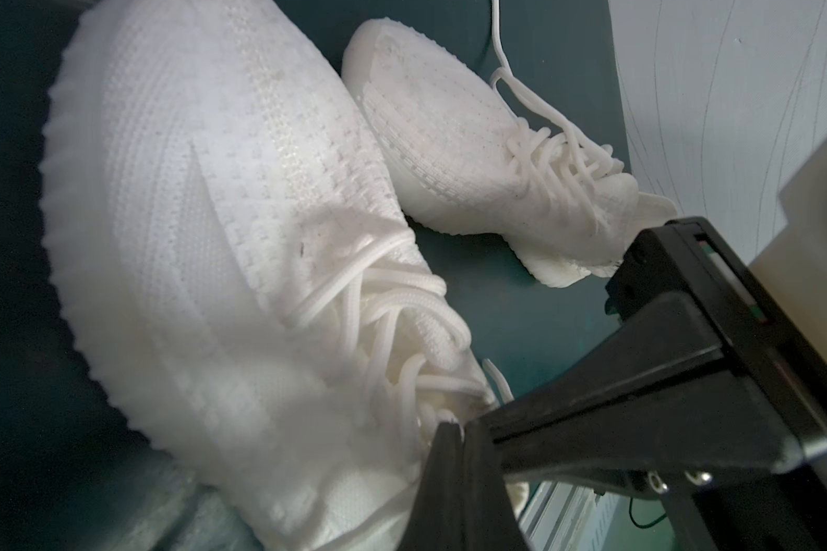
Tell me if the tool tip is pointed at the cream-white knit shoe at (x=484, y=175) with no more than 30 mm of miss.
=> No
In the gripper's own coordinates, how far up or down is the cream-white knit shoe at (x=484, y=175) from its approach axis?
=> 39 mm up
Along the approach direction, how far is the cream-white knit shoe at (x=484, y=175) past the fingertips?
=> 105 mm
